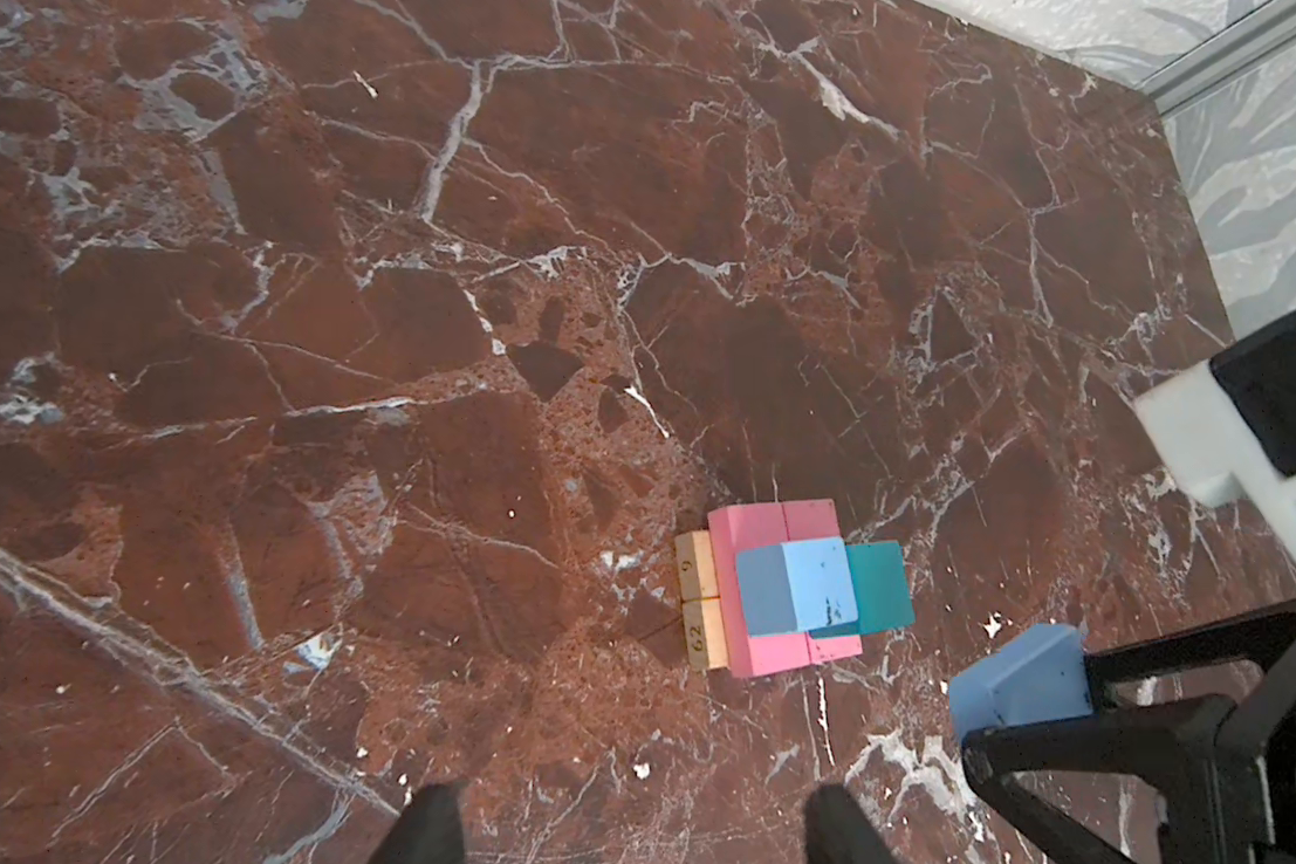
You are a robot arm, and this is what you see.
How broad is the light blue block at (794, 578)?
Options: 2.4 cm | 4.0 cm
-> 4.0 cm
